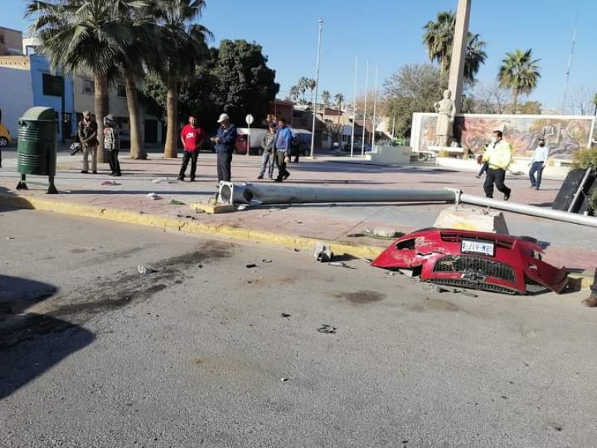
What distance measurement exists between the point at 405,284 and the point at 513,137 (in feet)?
118

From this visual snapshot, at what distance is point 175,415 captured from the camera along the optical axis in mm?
2744

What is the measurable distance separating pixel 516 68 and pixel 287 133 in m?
50.3

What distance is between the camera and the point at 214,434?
2.59 m

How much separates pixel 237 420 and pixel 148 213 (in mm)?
6149

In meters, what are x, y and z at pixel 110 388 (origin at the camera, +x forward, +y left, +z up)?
(2.99, 1.14, -1.00)

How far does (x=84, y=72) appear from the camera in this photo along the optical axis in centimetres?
1648

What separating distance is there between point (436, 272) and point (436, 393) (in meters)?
2.46

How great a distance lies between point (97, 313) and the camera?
4.16 m

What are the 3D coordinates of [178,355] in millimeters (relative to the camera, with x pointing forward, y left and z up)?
(3471, 844, -923)

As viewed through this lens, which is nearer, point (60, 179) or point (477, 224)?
point (477, 224)

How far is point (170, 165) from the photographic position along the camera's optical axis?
19594 mm

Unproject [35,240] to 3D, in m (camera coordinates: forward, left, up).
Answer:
(6.68, 3.57, -0.22)

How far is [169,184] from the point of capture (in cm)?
1238

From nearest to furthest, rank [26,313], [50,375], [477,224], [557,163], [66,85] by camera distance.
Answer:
[50,375] < [26,313] < [477,224] < [557,163] < [66,85]

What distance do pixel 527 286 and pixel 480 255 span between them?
613mm

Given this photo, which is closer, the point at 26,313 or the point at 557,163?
the point at 26,313

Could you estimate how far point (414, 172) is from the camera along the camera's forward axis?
24.7m

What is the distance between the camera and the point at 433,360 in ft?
11.7

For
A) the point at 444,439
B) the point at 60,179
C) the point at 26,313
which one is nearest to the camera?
the point at 444,439

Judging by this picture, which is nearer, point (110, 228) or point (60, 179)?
point (110, 228)

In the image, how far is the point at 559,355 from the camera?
3.75 metres

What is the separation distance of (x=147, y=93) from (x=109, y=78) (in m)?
29.6
